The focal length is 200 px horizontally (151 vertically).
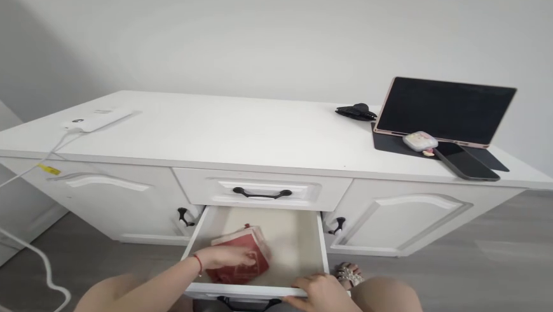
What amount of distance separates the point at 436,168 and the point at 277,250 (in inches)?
19.99

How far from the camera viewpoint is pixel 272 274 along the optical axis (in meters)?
0.55

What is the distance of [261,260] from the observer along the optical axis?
56.5cm

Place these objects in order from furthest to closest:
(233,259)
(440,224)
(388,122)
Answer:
1. (440,224)
2. (388,122)
3. (233,259)

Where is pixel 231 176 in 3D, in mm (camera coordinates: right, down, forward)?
(-99, 58, 439)

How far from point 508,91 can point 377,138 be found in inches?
12.34

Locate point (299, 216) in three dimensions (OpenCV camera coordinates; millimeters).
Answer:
(83, 286, 712)

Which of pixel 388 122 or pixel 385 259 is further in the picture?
pixel 385 259

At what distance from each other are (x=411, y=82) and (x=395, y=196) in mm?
375

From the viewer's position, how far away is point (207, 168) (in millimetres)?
416

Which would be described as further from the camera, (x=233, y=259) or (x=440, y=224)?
(x=440, y=224)

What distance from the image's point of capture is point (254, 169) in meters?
0.41

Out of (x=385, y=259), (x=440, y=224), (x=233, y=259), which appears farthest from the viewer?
(x=385, y=259)

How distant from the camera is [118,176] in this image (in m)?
0.47

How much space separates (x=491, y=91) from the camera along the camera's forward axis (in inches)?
17.19

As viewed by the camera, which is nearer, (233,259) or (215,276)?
(233,259)

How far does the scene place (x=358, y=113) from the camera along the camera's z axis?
0.60 m

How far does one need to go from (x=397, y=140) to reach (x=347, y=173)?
219 millimetres

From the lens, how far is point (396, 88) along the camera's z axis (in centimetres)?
48.7

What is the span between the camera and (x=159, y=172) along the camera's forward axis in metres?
0.45

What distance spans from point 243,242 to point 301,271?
0.620ft

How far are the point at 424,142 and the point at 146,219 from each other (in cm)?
87.0

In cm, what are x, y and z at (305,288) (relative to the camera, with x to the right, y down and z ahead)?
(5.4, 32.4, 37.9)
